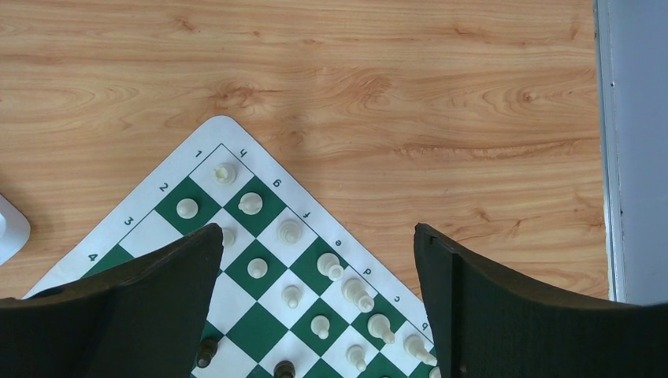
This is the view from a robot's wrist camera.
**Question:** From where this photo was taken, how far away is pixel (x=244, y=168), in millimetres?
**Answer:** 281

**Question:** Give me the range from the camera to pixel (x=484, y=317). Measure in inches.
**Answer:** 3.2

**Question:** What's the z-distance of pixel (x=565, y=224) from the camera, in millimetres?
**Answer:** 337

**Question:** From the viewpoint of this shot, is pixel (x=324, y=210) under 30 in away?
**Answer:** Yep

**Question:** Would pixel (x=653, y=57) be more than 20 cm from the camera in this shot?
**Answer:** Yep

